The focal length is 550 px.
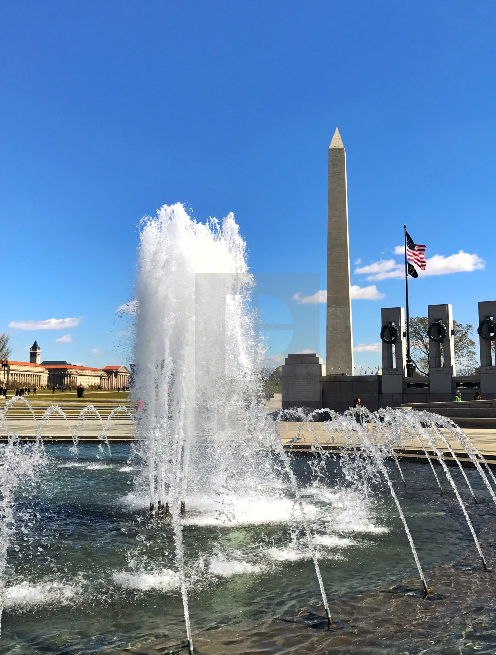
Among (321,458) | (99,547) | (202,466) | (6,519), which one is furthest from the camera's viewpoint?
(321,458)

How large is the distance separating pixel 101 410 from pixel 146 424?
29.5 m

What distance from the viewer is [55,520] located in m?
7.94

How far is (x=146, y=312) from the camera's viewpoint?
11.4 m

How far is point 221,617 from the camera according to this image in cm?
459

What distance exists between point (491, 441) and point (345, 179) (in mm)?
18070

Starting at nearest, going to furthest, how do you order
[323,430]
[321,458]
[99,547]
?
[99,547], [321,458], [323,430]

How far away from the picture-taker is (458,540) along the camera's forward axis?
669cm

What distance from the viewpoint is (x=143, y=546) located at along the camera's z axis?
6.61 m

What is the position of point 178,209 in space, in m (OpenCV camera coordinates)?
(-1.57, -2.66, 12.36)

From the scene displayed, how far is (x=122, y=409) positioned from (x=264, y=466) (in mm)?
24185

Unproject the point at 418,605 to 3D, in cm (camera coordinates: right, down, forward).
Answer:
(149, 242, 474)

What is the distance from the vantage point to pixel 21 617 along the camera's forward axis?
4.69 meters

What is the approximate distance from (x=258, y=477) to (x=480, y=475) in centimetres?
448

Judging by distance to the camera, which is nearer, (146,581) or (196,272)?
(146,581)

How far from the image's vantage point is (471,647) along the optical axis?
3956 millimetres

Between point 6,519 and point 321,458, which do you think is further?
point 321,458

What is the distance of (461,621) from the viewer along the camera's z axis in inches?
173

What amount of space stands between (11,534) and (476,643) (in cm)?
569

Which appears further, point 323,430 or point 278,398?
point 278,398

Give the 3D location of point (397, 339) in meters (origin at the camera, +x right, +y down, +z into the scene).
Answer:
(7.47, 0.60, 27.12)

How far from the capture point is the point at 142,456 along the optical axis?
9658 mm

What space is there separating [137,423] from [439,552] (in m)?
5.70
